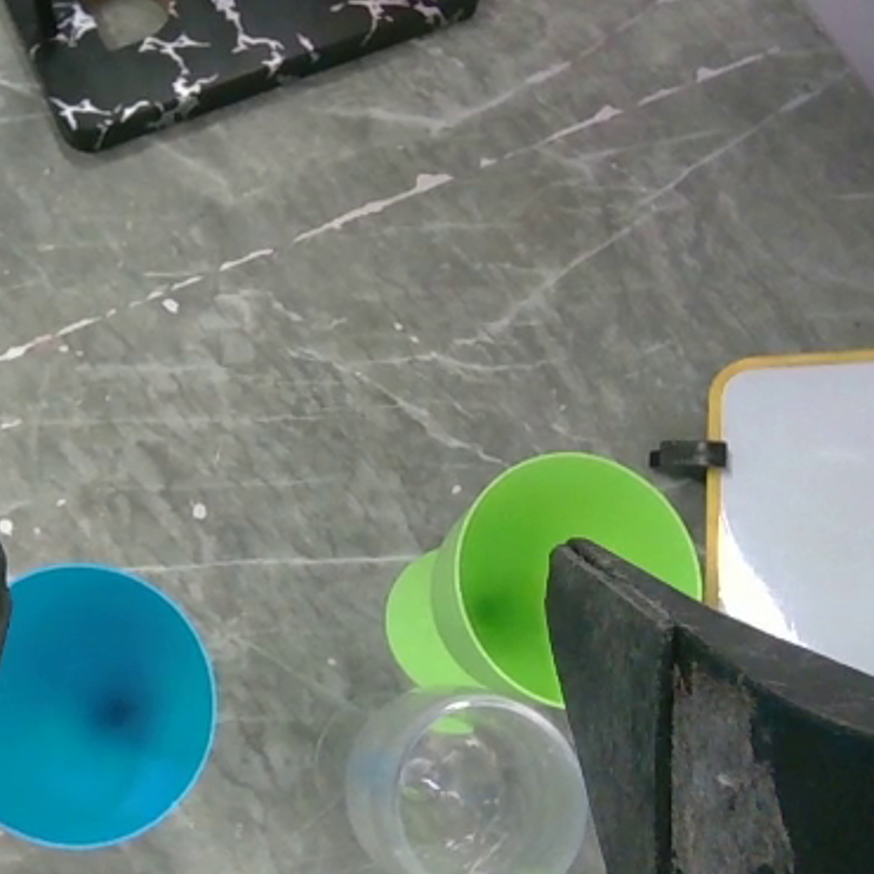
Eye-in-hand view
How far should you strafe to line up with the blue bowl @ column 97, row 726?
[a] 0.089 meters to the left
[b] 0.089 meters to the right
a
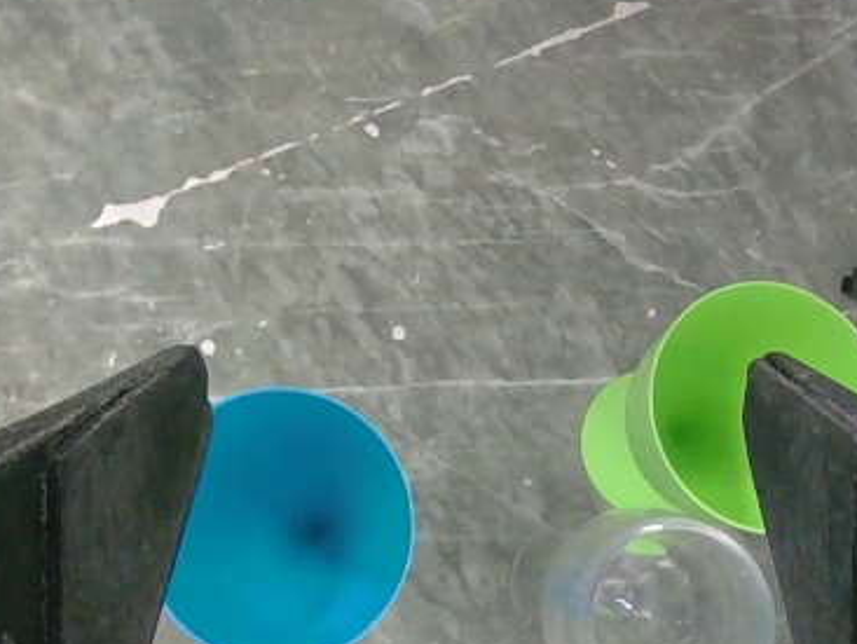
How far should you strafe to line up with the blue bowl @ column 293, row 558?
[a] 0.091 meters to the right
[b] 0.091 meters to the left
b
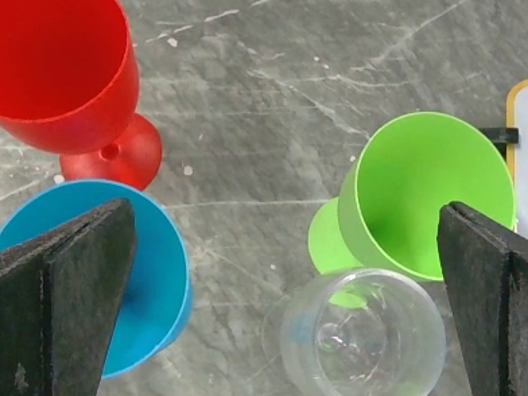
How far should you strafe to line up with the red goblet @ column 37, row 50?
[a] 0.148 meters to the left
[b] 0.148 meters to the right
a
